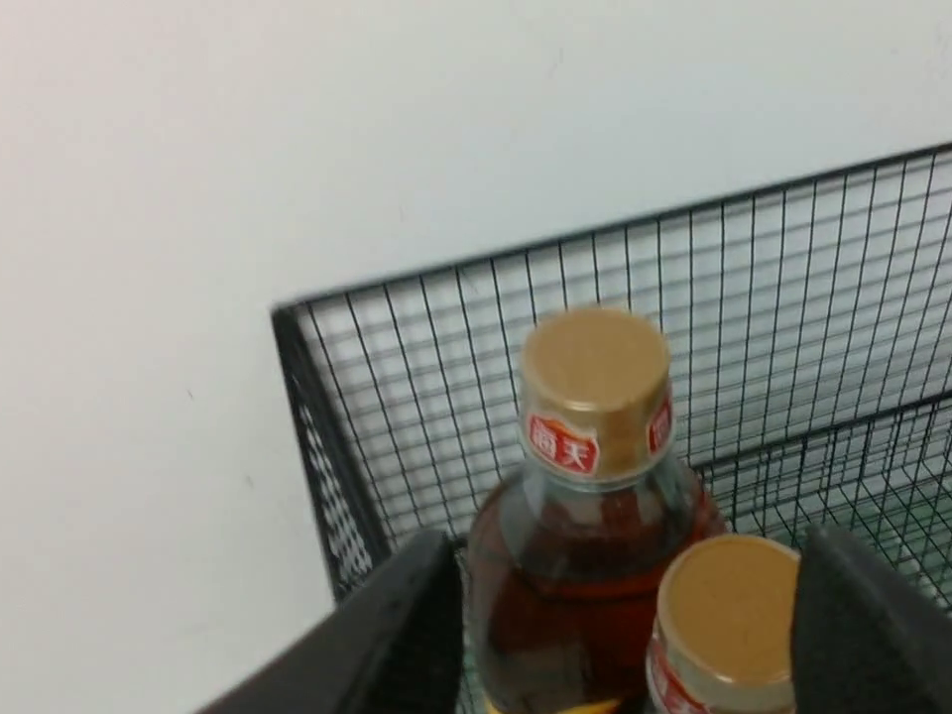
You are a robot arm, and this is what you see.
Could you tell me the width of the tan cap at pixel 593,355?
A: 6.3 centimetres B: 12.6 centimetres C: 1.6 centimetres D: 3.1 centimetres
D
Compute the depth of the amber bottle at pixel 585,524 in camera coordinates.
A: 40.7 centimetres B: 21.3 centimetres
B
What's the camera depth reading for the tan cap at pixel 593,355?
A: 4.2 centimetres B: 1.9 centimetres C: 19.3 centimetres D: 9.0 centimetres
C
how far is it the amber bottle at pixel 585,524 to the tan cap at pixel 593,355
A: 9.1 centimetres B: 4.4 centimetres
B
